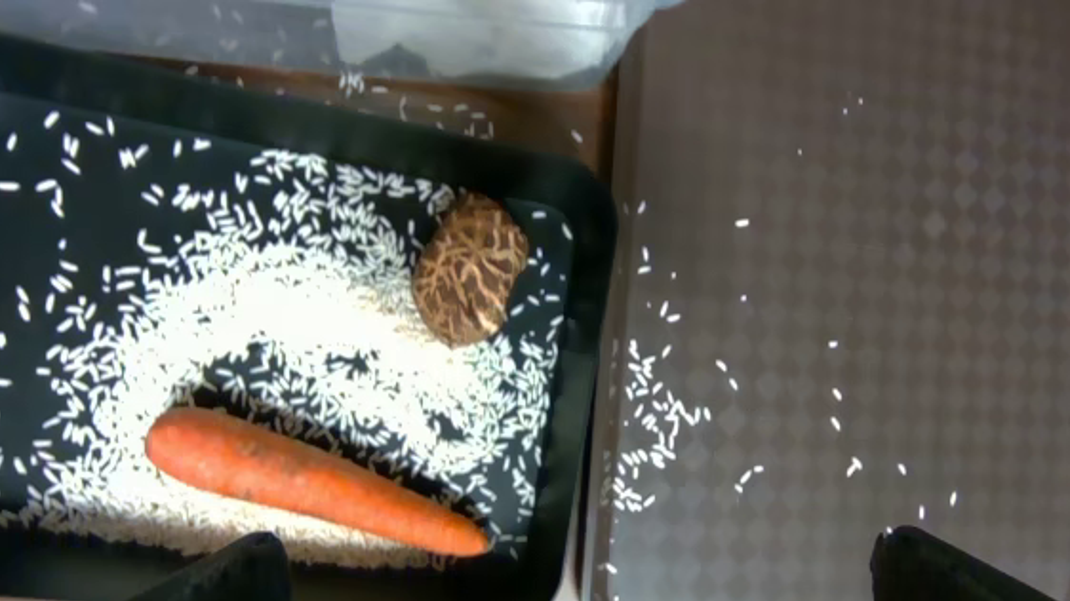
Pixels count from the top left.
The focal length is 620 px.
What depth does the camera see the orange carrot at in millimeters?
229mm.
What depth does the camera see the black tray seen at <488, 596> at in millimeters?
263mm.
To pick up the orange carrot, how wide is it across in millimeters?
25mm.
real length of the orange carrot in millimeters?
129mm.
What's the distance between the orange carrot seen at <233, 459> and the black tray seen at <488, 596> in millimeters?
116mm.
